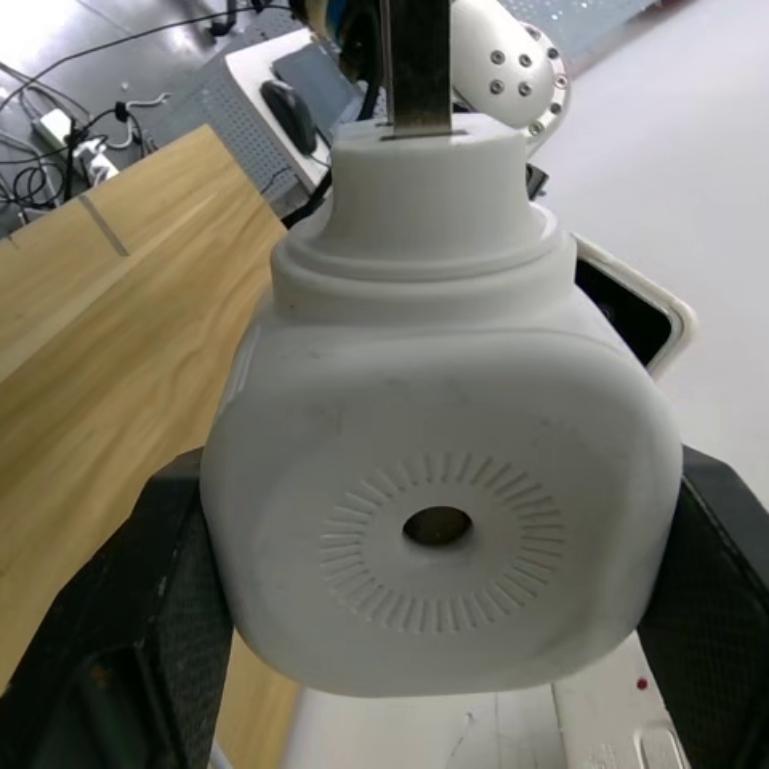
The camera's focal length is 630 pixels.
To grasp the heater, the gripper must open about 0.050 metres.
The heater is at a depth of 0.075 metres.
